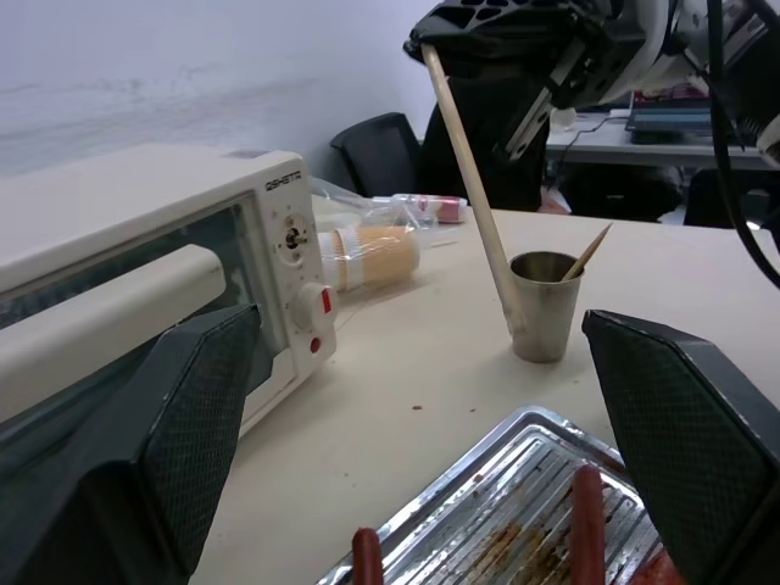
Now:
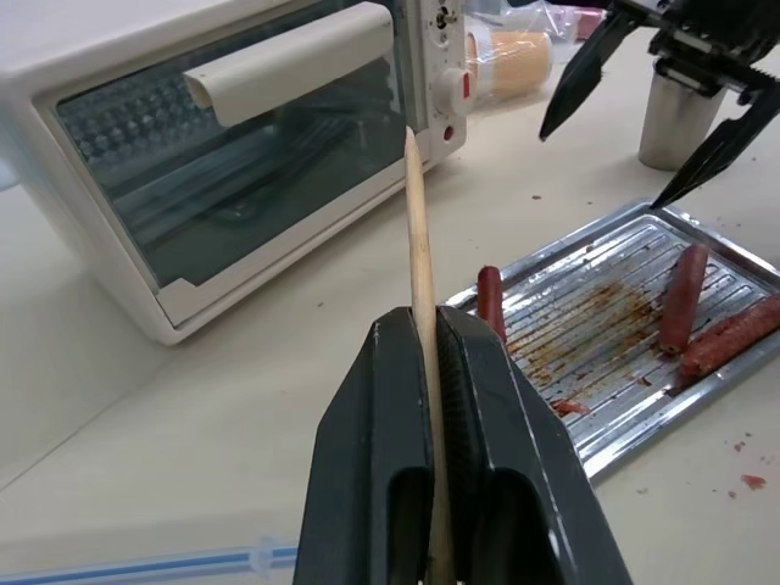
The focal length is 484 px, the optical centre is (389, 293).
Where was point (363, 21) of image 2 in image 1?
[179, 274]
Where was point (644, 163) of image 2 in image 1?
[520, 357]
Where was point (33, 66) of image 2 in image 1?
out of view
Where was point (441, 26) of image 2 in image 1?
[293, 246]
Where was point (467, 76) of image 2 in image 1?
[326, 290]
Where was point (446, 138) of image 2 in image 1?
[313, 350]
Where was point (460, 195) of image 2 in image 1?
[334, 411]
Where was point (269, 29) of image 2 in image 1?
[63, 290]
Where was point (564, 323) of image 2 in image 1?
out of view
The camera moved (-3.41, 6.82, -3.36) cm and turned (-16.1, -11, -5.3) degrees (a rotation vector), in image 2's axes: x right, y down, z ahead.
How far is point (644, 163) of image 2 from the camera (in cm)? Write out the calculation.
Same point in image 1: (520, 357)
Lens distortion: small
With the camera's turn undone = (520, 357) rotated by (16.1, 11, 5.3) degrees = (626, 237)
Disparity in y = 237 - 163 = 74 px
Pixels from centre = 237 - 293 = -56 px
Depth = (focal length · move down - pixels from centre · move ahead) / disparity = (484 · 6.82 - (-56) · (-3.36)) / 74 = (3300.88 - 188.16) / 74 = 3112.72 / 74 = 42.1 cm
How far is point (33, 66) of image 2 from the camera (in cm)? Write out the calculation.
Same point in image 1: out of view, so can't triangulate
Depth by eye ≈ 19.5 cm
